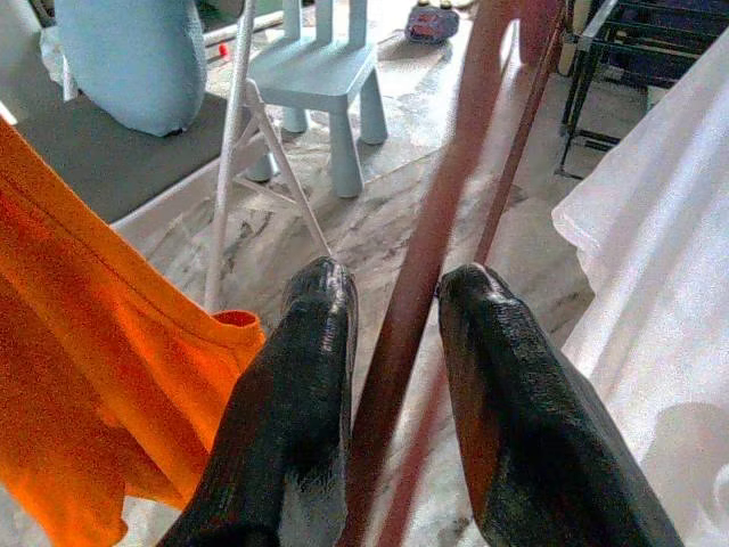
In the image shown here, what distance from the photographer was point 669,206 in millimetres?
266

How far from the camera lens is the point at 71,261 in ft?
0.652

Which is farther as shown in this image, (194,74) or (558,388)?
(194,74)

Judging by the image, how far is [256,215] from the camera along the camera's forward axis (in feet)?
3.656

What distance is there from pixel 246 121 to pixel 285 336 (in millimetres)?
661

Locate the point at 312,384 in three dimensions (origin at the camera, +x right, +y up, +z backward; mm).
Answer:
(-7, -15, -61)

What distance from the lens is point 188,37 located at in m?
0.615

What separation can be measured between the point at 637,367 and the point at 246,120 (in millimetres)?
581

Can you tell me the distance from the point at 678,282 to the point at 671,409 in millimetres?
79

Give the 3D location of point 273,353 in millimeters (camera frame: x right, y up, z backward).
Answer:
(-13, -12, -66)

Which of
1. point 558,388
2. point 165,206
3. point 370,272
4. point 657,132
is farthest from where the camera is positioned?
point 370,272

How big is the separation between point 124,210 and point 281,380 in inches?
24.43

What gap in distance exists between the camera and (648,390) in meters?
0.288

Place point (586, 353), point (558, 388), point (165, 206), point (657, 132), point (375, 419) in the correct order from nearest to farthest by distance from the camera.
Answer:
point (558, 388)
point (375, 419)
point (657, 132)
point (586, 353)
point (165, 206)

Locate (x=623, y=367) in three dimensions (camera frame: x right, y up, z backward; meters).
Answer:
(0.173, -0.064, -0.306)

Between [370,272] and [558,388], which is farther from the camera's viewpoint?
[370,272]

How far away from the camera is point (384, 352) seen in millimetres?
94

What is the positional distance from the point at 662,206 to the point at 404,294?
9.66 inches

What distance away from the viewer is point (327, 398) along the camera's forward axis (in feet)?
0.198

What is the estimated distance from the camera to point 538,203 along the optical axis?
1055 millimetres

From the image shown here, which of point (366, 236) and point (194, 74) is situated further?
point (366, 236)

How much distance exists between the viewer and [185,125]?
0.701m

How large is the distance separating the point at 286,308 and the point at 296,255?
95.7 cm
